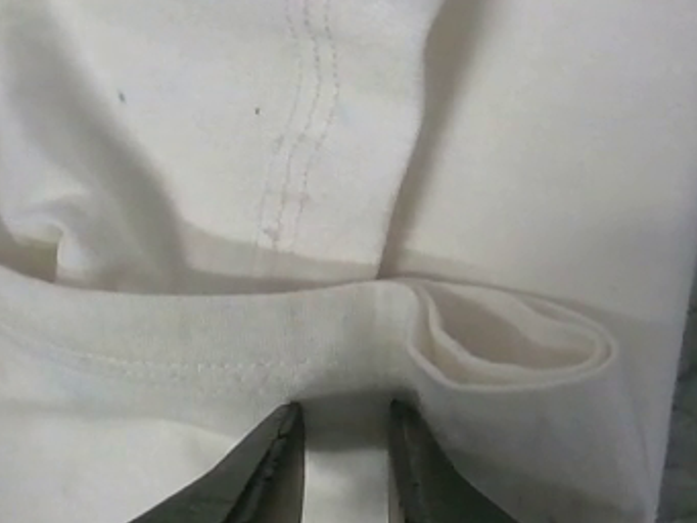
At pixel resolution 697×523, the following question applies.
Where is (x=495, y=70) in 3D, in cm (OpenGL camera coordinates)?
(2.2, 2.8, -12.0)

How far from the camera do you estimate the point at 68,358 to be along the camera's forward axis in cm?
17.2

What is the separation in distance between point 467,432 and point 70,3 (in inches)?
4.05

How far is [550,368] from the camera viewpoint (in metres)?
0.13

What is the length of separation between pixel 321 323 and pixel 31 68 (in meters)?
0.07

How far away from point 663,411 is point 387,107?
65 millimetres

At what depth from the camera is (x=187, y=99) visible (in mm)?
143

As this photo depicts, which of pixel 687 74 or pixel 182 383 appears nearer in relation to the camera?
pixel 687 74

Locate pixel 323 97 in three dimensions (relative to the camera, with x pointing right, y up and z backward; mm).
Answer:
(-4, 26, -130)

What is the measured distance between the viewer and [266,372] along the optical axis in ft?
0.49

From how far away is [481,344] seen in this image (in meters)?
0.13

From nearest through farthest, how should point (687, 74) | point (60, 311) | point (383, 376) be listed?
point (687, 74)
point (383, 376)
point (60, 311)

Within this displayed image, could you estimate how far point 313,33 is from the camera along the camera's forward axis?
0.13 meters

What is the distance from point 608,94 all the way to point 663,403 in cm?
4.9

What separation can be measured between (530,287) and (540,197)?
1.5 centimetres

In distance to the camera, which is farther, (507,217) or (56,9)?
(56,9)

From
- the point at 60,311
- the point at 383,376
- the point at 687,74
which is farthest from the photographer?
the point at 60,311

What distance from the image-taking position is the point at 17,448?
197mm

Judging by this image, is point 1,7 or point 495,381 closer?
point 495,381

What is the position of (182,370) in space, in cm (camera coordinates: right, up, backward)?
(-3.2, -2.1, -15.5)

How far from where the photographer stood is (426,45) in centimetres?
12.2

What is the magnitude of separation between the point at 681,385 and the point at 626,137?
4.1 cm

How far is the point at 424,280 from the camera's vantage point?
0.439 ft
